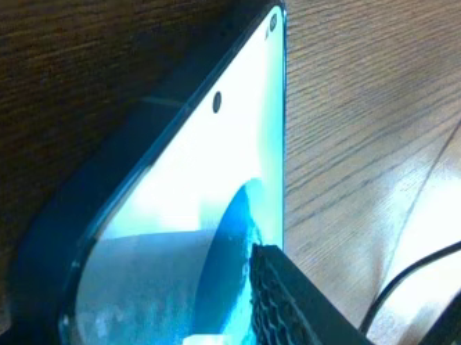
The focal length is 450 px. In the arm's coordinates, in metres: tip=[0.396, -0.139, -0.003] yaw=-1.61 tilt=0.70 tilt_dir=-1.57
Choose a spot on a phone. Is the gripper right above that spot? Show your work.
Phone: pixel (129, 283)
Going straight down, the gripper lands at: (191, 268)
Error right in the picture ~ -0.018 m
Error up in the picture ~ 0.012 m (measured in the arm's xy plane; from this camera angle, the point appears below the landing spot)
Picture right, in the arm's axes = (cos(yaw), sin(yaw)) = (cos(-1.61), sin(-1.61)) = (-0.039, -0.999)
Picture up, in the arm's axes = (-sin(yaw), cos(yaw)) = (0.999, -0.039)
Move = error right * picture right + error up * picture up = -0.018 * (-0.039, -0.999) + 0.012 * (0.999, -0.039) = (0.013, 0.018) m
Target = tip + move = (0.396, -0.139) + (0.013, 0.018) = (0.409, -0.121) m
Length of the move = sqrt(0.013**2 + 0.018**2) = 0.022 m
Lined up (within 0.02 m)? 0.022 >= 0.02, so no
